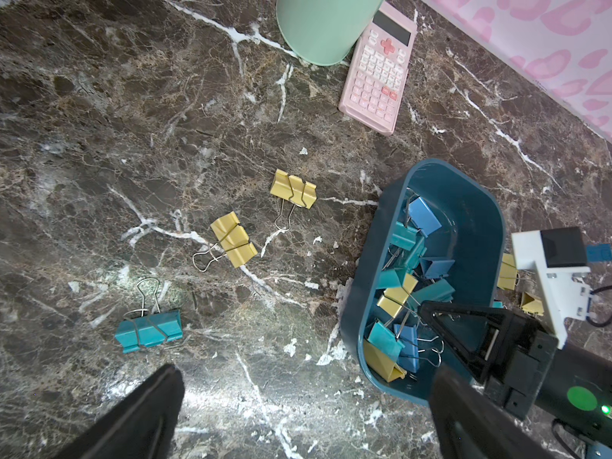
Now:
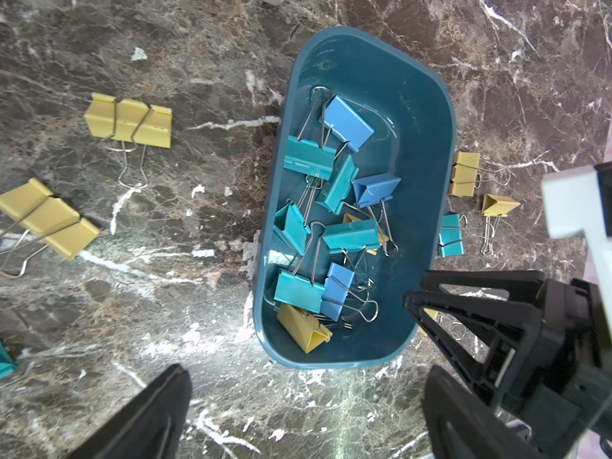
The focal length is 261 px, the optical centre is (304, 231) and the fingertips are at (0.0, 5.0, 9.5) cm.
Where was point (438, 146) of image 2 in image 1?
[490, 244]
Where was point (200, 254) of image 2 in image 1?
[309, 285]
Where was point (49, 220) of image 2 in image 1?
[236, 238]
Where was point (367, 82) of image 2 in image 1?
[440, 191]
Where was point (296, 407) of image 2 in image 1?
[352, 445]
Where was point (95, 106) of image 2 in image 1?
[277, 176]
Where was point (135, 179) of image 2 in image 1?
[283, 224]
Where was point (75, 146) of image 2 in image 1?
[257, 197]
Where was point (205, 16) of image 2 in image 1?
[344, 136]
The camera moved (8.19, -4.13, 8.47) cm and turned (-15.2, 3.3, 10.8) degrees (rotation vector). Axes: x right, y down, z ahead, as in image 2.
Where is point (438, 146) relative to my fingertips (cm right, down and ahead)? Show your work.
Same point in image 1: (490, 244)
Lens distortion: small
Without the rotation = (490, 244) rotated by (15.2, -3.3, -10.8) degrees = (468, 141)
Disparity in x = 468 − 438 = 30 px
Pixels from centre = 468 − 304 = 164 px
Depth = (focal length × move right − pixels from centre × move ahead) ÷ disparity = (261 × 8.19 − 164 × 8.47) ÷ 30 = (2137.59 − 1389.08) ÷ 30 = 748.51 ÷ 30 = 25.0 cm
Right of the camera ≈ 12.8 cm
Down from the camera ≈ -7.6 cm
From the fingertips = (right, down, depth) − fingertips = (12.8, -7.6, 25.0) − (0.0, 5.0, 9.5) = (12.8, -12.6, 15.5) cm
If I closed now, would that point be between the fingertips? no
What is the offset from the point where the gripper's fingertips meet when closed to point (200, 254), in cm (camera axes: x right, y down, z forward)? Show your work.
Same point in image 1: (309, 285)
Lens distortion: small
Without the rotation = (309, 285) rotated by (15.2, -3.3, -10.8) degrees = (297, 215)
Disparity in x = 297 − 200 = 97 px
Pixels from centre = 297 − 304 = -7 px
Depth = (focal length × move right − pixels from centre × move ahead) ÷ disparity = (261 × 8.19 − (-7) × 8.47) ÷ 97 = (2137.59 − (-59.29)) ÷ 97 = 2196.88 ÷ 97 = 22.6 cm
Right of the camera = (x − centre x) × depth ÷ focal length = (200 − 304) × 22.6 ÷ 261 = -9.0 cm
Down from the camera = (y − centre y) × depth ÷ focal length = (254 − 231) × 22.6 ÷ 261 = 2.0 cm
From the fingertips = (right, down, depth) − fingertips = (-9.0, 2.0, 22.6) − (0.0, 5.0, 9.5) = (-9.0, -3.0, 13.1) cm
If I closed now, would that point be between the fingertips? no
